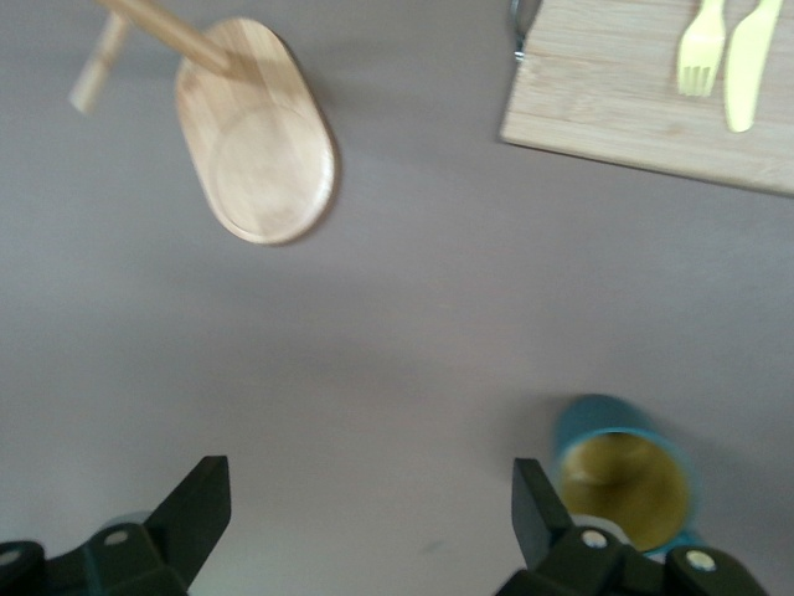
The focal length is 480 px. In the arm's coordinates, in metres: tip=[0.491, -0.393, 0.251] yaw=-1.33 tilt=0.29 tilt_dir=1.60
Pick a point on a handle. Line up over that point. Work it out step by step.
Handle: pixel (194, 50)
Going straight down, the gripper lands at: (473, 366)
Offset right in the image ~ -0.232 m
Offset up in the image ~ 0.279 m
Image right, in the arm's axes = (cos(yaw), sin(yaw)) = (cos(-1.33), sin(-1.33)) = (0.238, -0.971)
Image up, in the arm's axes = (-sin(yaw), cos(yaw)) = (0.971, 0.238)
Move = offset right * image right + offset up * image up = -0.232 * (0.238, -0.971) + 0.279 * (0.971, 0.238) = (0.216, 0.292) m
New position = tip + move = (0.491, -0.393) + (0.216, 0.292) = (0.707, -0.101) m
Distance to move = sqrt(0.216**2 + 0.292**2) = 0.363 m
Lined up to begin with (within 0.02 m)? 0.363 >= 0.02, so no
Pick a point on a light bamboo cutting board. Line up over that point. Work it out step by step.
Light bamboo cutting board: pixel (597, 96)
Going straight down, the gripper lands at: (473, 366)
Offset right in the image ~ 0.098 m
Offset up in the image ~ 0.208 m
Image right, in the arm's axes = (cos(yaw), sin(yaw)) = (cos(-1.33), sin(-1.33)) = (0.238, -0.971)
Image up, in the arm's axes = (-sin(yaw), cos(yaw)) = (0.971, 0.238)
Move = offset right * image right + offset up * image up = 0.098 * (0.238, -0.971) + 0.208 * (0.971, 0.238) = (0.225, -0.046) m
New position = tip + move = (0.491, -0.393) + (0.225, -0.046) = (0.716, -0.439) m
Distance to move = sqrt(0.225**2 + (-0.046)**2) = 0.230 m
Lined up to begin with (within 0.02 m)? 0.230 >= 0.02, so no
